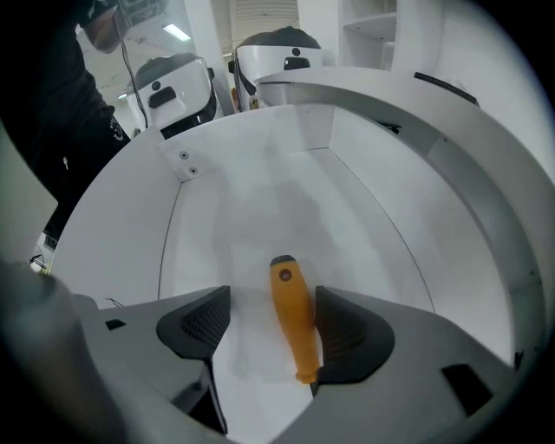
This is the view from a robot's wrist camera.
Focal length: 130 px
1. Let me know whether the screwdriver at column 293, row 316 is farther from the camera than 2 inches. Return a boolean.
True
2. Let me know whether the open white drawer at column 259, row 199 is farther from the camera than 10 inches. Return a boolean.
False
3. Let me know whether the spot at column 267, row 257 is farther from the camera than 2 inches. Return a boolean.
True
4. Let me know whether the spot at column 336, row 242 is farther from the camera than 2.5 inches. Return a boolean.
True
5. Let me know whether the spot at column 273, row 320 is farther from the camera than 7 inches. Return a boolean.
False
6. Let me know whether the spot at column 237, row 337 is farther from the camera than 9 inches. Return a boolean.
False
